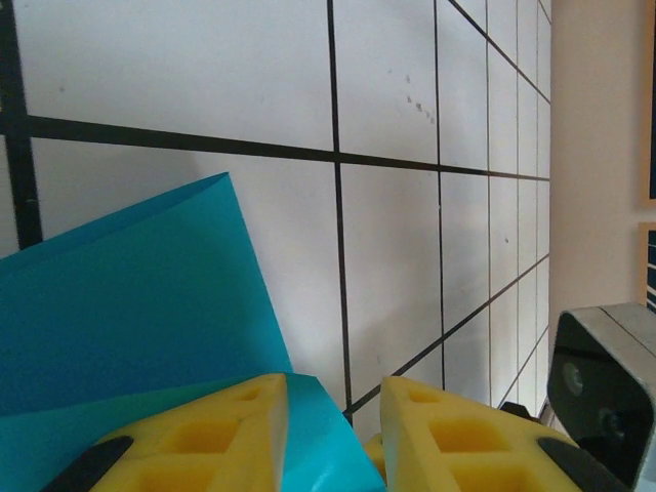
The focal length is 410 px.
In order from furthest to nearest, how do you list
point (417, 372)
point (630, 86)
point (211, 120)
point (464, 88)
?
1. point (630, 86)
2. point (464, 88)
3. point (417, 372)
4. point (211, 120)

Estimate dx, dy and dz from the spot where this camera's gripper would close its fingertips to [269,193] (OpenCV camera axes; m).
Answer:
(-0.019, -0.051, 0.030)

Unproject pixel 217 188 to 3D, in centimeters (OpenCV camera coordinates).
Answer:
(-2.7, -1.5, 9.9)

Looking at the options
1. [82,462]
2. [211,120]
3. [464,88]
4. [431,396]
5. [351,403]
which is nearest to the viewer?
[82,462]

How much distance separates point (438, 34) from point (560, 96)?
0.445 m

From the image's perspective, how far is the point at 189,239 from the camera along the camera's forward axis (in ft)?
0.301

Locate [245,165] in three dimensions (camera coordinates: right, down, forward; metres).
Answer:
(-0.023, -0.024, 0.116)

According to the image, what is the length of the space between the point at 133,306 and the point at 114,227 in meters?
0.017

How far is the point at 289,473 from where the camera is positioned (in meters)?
0.106

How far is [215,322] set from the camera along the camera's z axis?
0.097 m

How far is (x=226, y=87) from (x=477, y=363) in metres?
0.268

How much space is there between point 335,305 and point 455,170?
0.477 feet

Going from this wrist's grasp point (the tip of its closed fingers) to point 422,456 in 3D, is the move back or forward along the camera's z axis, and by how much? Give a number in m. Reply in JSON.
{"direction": "back", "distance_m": 0.034}

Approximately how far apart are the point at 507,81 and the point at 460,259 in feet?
0.634

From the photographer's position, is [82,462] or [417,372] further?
[417,372]

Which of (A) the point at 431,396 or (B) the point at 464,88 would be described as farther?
(B) the point at 464,88

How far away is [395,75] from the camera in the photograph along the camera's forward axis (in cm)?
18.7

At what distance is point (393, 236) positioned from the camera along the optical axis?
7.44 inches

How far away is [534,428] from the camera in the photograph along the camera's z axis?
2.63 inches

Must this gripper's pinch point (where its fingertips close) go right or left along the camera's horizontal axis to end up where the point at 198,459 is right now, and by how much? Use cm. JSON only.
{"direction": "left", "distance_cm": 2.0}

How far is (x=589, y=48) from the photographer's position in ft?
1.788

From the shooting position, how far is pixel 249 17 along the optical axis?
0.116 metres

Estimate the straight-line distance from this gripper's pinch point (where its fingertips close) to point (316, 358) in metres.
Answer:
0.051

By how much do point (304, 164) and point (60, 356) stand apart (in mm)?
91

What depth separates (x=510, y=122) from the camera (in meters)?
0.366

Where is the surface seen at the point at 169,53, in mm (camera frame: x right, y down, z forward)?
(-37, -47, 96)

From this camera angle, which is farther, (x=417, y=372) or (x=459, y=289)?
(x=459, y=289)
